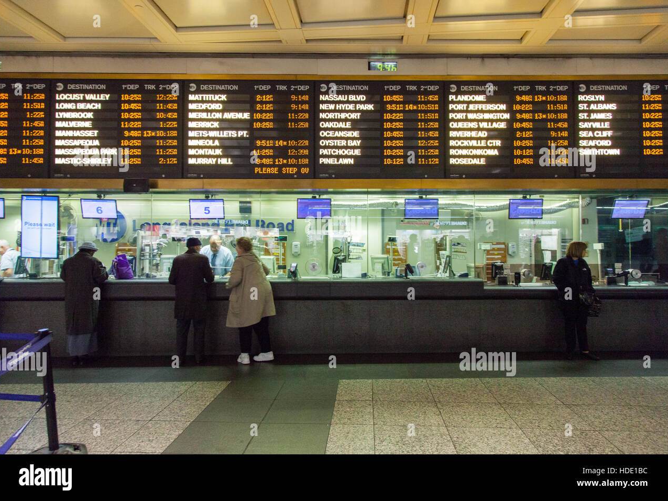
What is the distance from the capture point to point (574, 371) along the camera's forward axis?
15.7ft

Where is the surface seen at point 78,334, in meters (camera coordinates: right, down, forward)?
(-3.48, 1.15, 5.17)

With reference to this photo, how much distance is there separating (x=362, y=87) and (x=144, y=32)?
3.04 meters

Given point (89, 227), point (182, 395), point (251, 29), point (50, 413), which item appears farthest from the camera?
point (89, 227)

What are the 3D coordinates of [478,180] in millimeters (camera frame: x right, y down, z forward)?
(2062, -1004, 5414)

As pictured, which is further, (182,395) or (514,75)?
(514,75)

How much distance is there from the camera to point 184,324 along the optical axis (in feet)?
17.2

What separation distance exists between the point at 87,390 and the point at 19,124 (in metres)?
3.86

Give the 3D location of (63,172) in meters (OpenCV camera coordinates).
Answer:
(-3.79, -1.09, 5.31)

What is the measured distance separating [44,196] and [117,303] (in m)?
2.05

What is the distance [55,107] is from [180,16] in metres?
2.30

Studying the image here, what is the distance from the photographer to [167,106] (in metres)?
5.35

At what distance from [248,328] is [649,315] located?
588 cm

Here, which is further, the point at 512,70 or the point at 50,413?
the point at 512,70

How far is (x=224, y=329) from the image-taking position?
562 cm

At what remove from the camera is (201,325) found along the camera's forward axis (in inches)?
208

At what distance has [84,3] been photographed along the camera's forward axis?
14.5 feet

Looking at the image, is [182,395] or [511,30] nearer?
[182,395]

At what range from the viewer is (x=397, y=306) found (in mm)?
5588

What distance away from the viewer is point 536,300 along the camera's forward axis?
18.5 ft

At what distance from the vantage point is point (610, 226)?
6.85 meters

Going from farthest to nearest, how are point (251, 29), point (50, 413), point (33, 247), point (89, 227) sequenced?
point (89, 227) > point (33, 247) > point (251, 29) > point (50, 413)

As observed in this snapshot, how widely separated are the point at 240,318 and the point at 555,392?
3.86 metres
